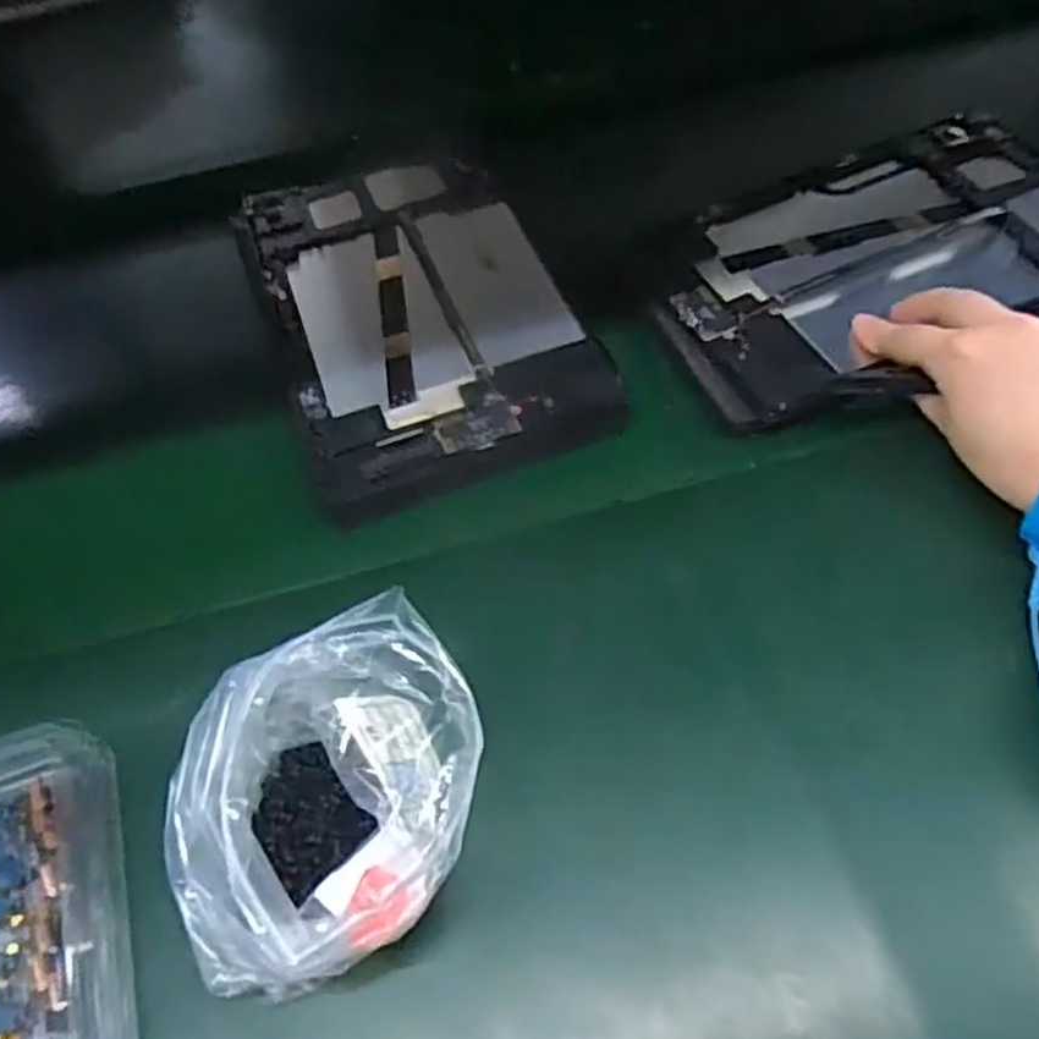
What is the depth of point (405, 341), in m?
0.482
